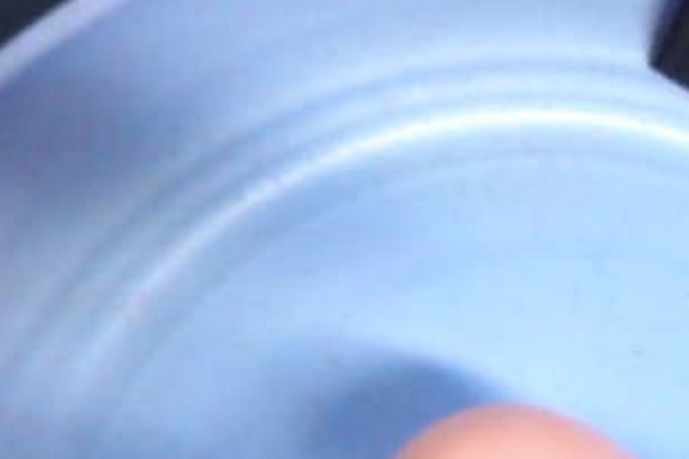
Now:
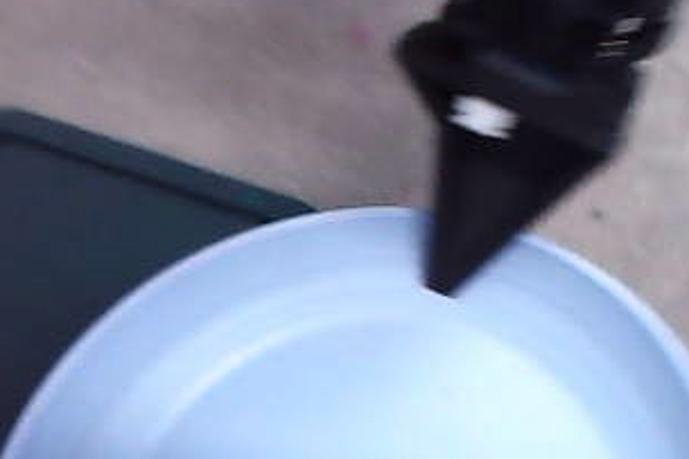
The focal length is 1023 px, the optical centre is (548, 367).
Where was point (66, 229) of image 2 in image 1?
out of view
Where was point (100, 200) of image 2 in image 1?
out of view
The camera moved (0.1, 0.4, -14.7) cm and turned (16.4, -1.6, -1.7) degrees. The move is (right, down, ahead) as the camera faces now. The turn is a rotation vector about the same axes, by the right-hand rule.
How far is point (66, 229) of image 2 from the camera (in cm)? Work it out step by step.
In image 1: out of view, so can't triangulate
Estimated depth ~ 39.6 cm
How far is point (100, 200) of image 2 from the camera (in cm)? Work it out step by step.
In image 1: out of view, so can't triangulate
Estimated depth ~ 40.4 cm
